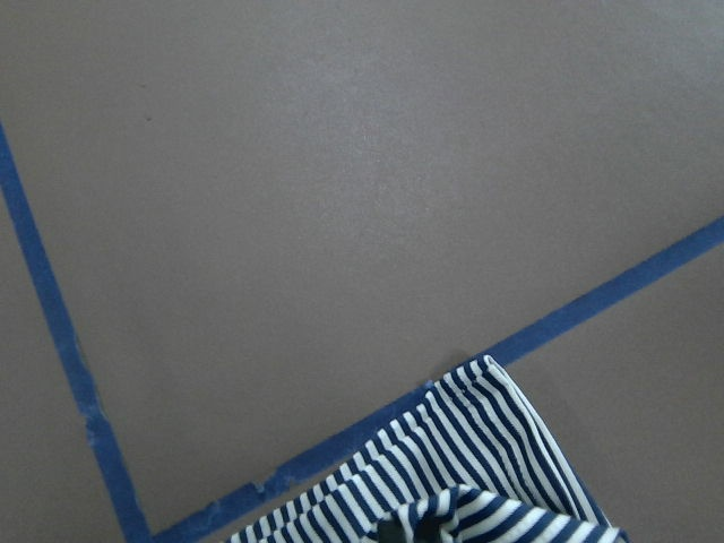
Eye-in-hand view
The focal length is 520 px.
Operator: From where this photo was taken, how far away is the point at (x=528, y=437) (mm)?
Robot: About 202 mm.
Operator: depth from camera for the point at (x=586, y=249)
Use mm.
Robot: The depth is 236 mm.
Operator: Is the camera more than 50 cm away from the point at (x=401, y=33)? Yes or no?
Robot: no
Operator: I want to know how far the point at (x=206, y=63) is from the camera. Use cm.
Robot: Estimated at 28.0 cm.
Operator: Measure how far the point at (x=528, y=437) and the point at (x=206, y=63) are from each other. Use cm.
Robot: That's roughly 24.2 cm.
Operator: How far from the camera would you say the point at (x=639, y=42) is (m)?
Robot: The depth is 0.273 m.
